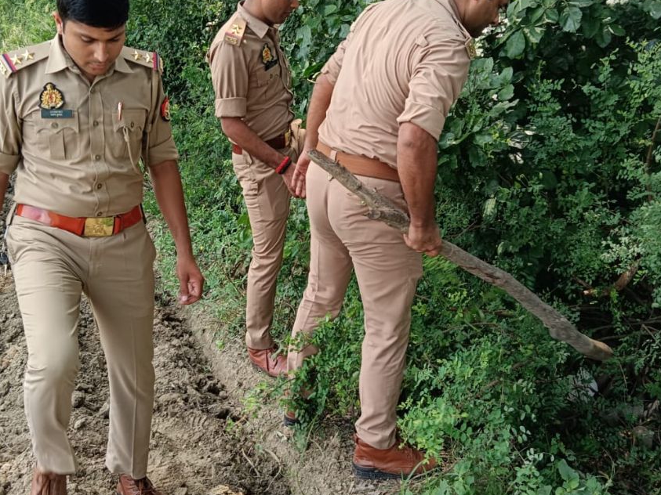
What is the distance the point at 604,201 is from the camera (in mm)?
3399

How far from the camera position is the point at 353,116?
120 inches

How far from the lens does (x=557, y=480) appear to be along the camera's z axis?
3.11 meters

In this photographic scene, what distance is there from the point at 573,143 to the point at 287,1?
1635 mm

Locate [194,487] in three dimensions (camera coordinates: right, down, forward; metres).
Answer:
(-0.65, 1.15, 3.52)

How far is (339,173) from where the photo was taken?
9.24ft

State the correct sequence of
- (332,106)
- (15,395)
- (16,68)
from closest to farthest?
(16,68)
(332,106)
(15,395)

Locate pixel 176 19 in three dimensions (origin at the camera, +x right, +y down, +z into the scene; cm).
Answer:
(-155, -229, 741)

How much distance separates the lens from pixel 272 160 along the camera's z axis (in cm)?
393

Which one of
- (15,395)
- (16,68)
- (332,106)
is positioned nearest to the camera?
(16,68)

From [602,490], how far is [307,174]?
175cm

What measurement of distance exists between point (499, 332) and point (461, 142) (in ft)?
2.90

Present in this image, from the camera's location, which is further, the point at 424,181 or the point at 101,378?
the point at 101,378

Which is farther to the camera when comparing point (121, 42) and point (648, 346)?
point (648, 346)

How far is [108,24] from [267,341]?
2.30 metres

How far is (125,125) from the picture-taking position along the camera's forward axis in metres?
2.83

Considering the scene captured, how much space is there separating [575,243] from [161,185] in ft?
6.01

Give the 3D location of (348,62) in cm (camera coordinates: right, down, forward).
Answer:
(7, -78, 313)

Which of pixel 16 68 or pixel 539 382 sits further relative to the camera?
pixel 539 382

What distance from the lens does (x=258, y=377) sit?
14.5 feet

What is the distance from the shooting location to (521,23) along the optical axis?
10.7ft

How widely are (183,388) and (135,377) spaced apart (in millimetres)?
1371

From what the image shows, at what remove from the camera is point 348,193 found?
10.0 feet
